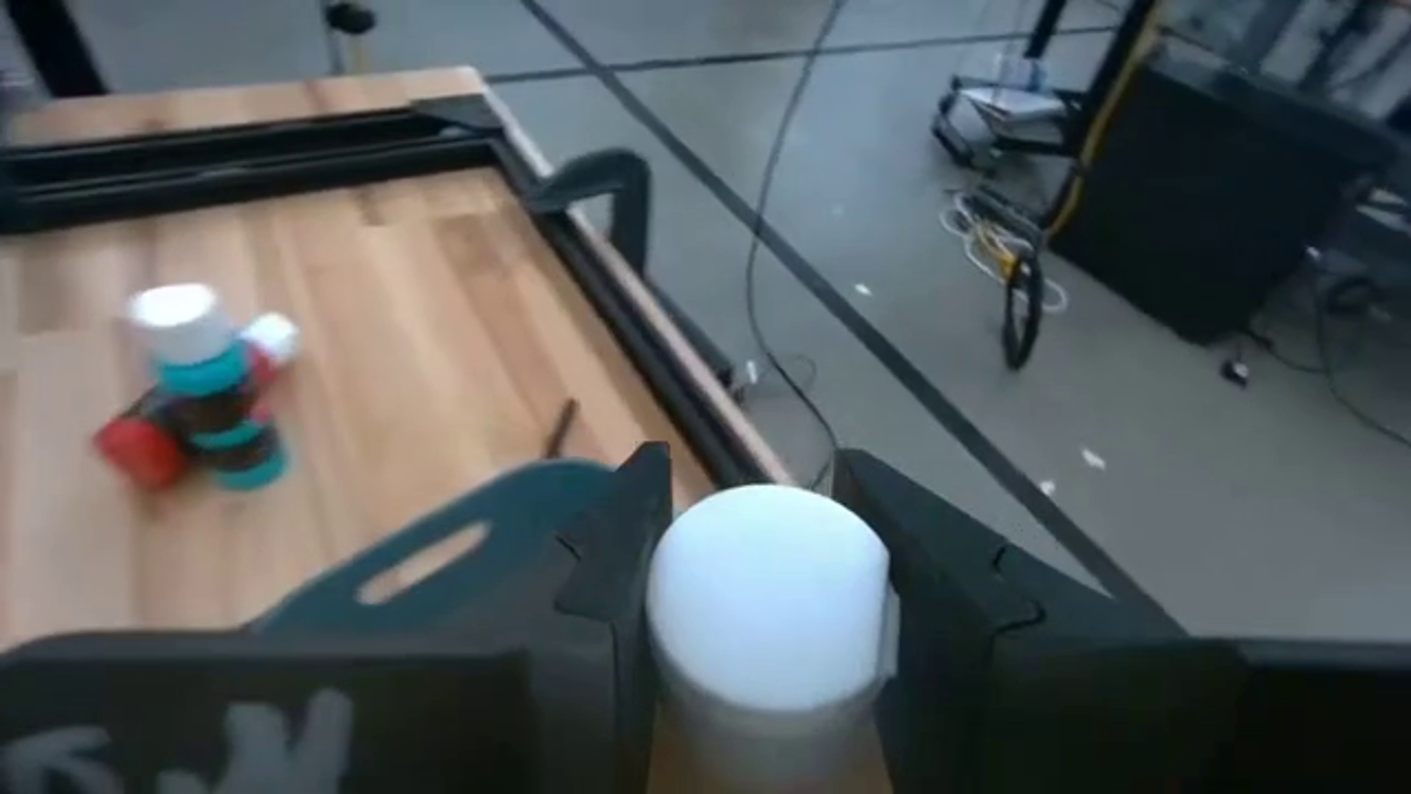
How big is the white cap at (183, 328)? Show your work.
Physical span: about 3.0 cm
Edge pixels: (162, 288), (201, 360)
Span in pixels = sqrt((201 - 162)^2 + (360 - 288)^2) = 82 px
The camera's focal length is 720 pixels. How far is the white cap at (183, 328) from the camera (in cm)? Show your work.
Distance = focal length * physical span / span in pixels = 720 * 3.0 / 82 = 26.3 cm
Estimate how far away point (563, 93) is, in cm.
252.5
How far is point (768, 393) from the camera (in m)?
1.620
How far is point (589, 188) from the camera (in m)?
0.500
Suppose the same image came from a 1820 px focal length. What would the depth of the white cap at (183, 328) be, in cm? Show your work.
Distance = focal length * physical span / span in pixels = 1820 * 3.0 / 82 = 66.6 cm
